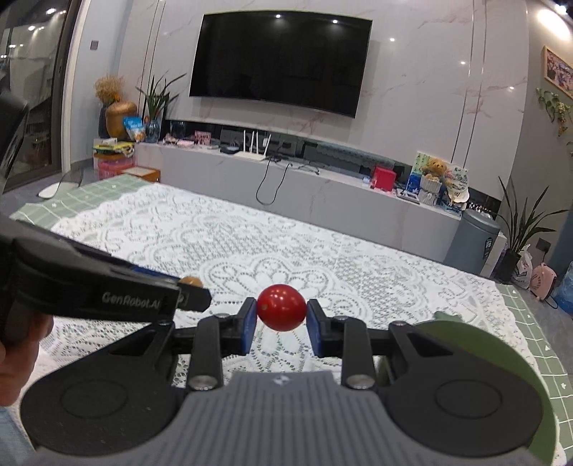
Which is closer to the camera if you compare the red tomato at [281, 306] and the grey bin at [476, 235]?
The red tomato is nearer the lens.

For my lab report, what is the width of the red tomato at [281, 306]?
About 1.1 inches, judging by the image.

Please compare the dark television at [303, 58] and the green bowl at [470, 338] and say which is nearer to the camera.
The green bowl is nearer.

